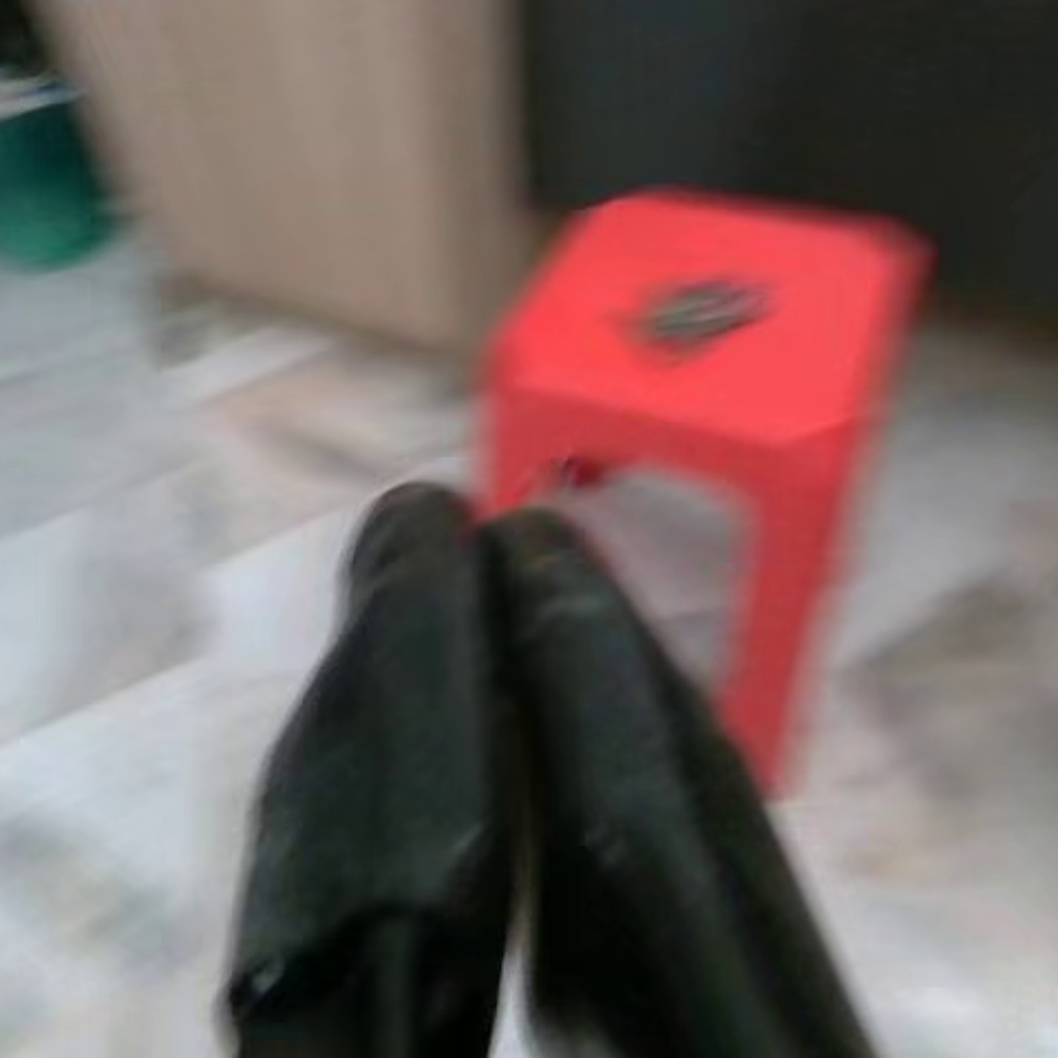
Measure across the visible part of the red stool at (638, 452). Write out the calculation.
Actual size ≈ 25.9 cm
Edges: (488, 411), (843, 510)
Size in pixels = √((843 − 488)² + (510 − 411)²) = 369 px
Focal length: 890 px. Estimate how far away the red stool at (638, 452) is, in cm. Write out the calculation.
Depth = focal length × actual size / size in pixels = 890 × 25.9 / 369 = 62.5 cm
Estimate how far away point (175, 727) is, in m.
0.969
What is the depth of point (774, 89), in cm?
91.3
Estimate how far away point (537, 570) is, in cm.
7.6
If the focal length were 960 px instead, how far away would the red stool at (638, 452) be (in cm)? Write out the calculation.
Depth = focal length × actual size / size in pixels = 960 × 25.9 / 369 = 67.4 cm
